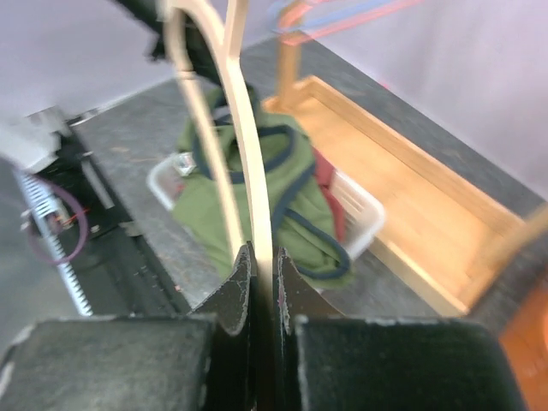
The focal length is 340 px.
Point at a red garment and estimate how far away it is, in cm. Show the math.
Position in the image: (324, 173)
Edge pixels: (320, 154), (341, 241)
Span in pixels = √((341 − 320)² + (241 − 154)²) = 89 px
Physical span ≈ 15.2 cm
Depth = focal length × physical span ÷ span in pixels = 340 × 15.2 ÷ 89 = 58.1 cm
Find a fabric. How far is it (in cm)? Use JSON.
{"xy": [303, 224], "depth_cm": 48.7}
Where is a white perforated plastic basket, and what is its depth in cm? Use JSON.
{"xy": [364, 210], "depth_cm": 57.4}
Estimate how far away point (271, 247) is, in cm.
13.2
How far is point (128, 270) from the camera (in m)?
0.593
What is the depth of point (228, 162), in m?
0.493
